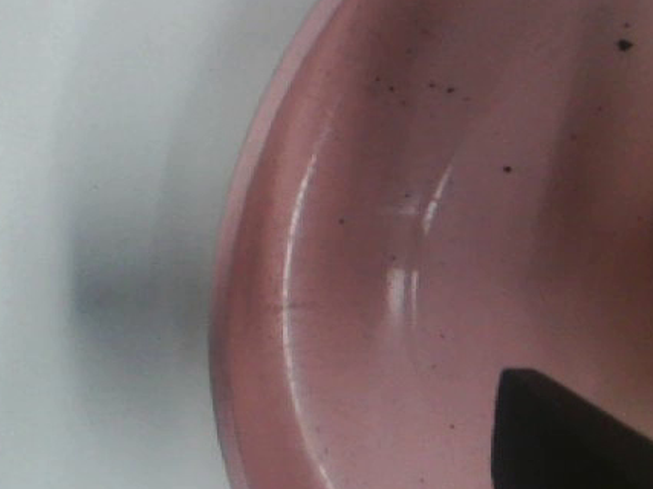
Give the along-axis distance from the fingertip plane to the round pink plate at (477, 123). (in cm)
Along the tool axis, the round pink plate at (477, 123) sits beyond the tool tip by 3.9cm.

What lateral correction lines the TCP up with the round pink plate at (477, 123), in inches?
The horizontal offset in the image from the tool tip to the round pink plate at (477, 123) is 1.9in to the right.

